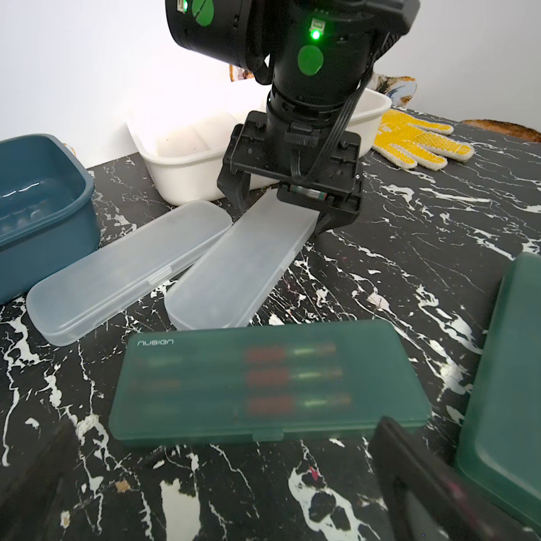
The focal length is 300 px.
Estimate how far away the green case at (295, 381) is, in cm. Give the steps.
Real size ≈ 19.7 cm
Edge pixels: (116, 391), (416, 375)
Apparent size = √((416 - 116)² + (391 - 375)²) = 300 px
Depth = focal length × real size / apparent size = 300 × 19.7 / 300 = 19.7 cm
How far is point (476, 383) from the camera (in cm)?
19.9
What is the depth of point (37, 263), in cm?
28.5
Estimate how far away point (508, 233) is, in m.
0.316
